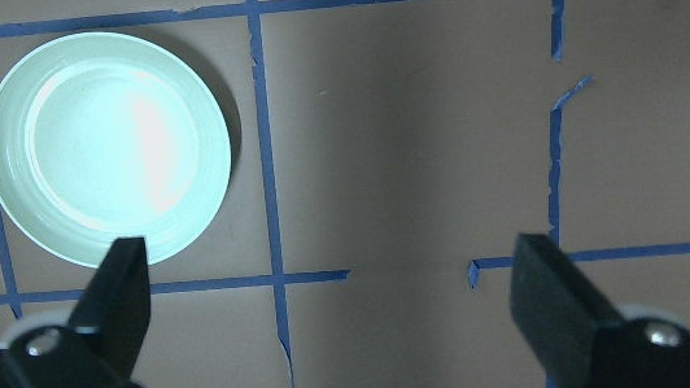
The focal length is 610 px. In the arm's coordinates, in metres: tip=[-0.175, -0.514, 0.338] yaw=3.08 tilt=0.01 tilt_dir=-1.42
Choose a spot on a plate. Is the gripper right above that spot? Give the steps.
Plate: pixel (107, 136)
Where the gripper would land: (309, 70)
Error right in the image ~ -0.166 m
Error up in the image ~ -0.052 m
Image right, in the arm's axes = (cos(yaw), sin(yaw)) = (cos(3.08), sin(3.08)) = (-0.998, 0.062)
Image up, in the arm's axes = (-sin(yaw), cos(yaw)) = (-0.062, -0.998)
Move = error right * image right + error up * image up = -0.166 * (-0.998, 0.062) + (-0.052) * (-0.062, -0.998) = (0.169, 0.042) m
Goal = tip + move = (-0.175, -0.514) + (0.169, 0.042) = (-0.006, -0.472) m
Distance to move = sqrt(0.169**2 + 0.042**2) = 0.174 m
Lined up (within 0.02 m)? 0.174 >= 0.02, so no
